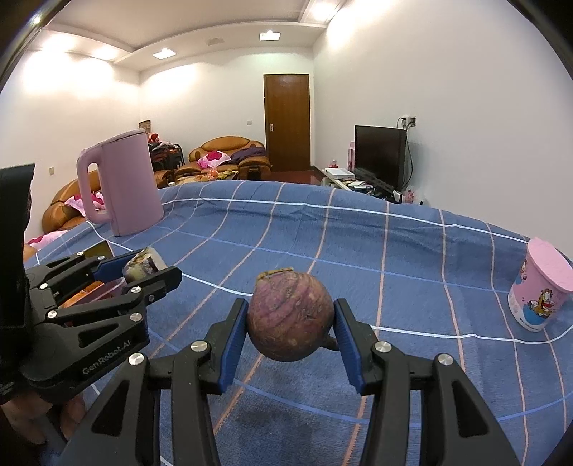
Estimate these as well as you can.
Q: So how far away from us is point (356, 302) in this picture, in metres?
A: Around 0.22 m.
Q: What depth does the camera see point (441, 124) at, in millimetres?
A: I'd say 936 mm.
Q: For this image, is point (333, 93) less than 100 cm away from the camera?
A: No
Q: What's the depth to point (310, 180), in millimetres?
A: It's about 3673 mm away.
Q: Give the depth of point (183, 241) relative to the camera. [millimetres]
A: It's roughly 341 mm from the lens.
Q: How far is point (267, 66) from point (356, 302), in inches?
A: Close to 182 in.
